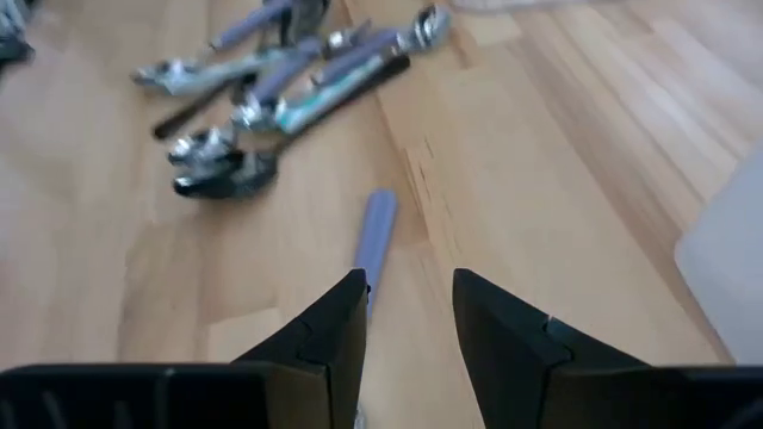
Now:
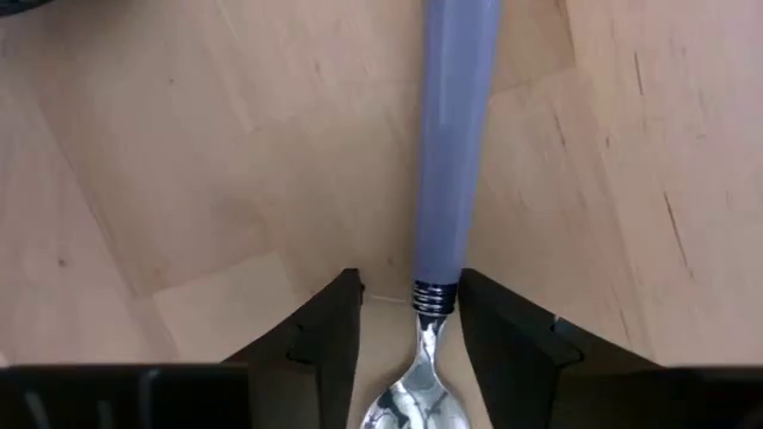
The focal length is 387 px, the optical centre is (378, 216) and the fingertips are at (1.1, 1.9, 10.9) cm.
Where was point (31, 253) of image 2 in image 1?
[160, 302]
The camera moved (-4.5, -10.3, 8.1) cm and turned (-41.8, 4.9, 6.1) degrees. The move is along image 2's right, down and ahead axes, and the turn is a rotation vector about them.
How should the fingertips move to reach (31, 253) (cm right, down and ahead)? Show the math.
In image 1: (160, 302)
Lens distortion: small
Without the rotation = (160, 302) rotated by (41.8, -4.9, -6.1) degrees = (84, 27)
Parallax in y = 27 - 253 = -226 px
Pixels from centre = 27 - 216 = -189 px
Depth = (focal length * move down - pixels from centre * move ahead) / parallax = (387 * (-10.3) - (-189) * 8.1) / (-226) = (-3986.1 - (-1530.9)) / (-226) = -2455.2 / (-226) = 10.9 cm
Right of the camera = (x - centre x) * depth / focal length = (31 - 378) * 10.9 / 387 = -9.8 cm
Down from the camera = (y - centre y) * depth / focal length = (253 - 216) * 10.9 / 387 = 1.0 cm
Offset = (right, down, depth) - fingertips = (-9.8, 1.0, 10.9) - (1.1, 1.9, 10.9) = (-10.9, -0.9, 0.0) cm
Between the fingers? no
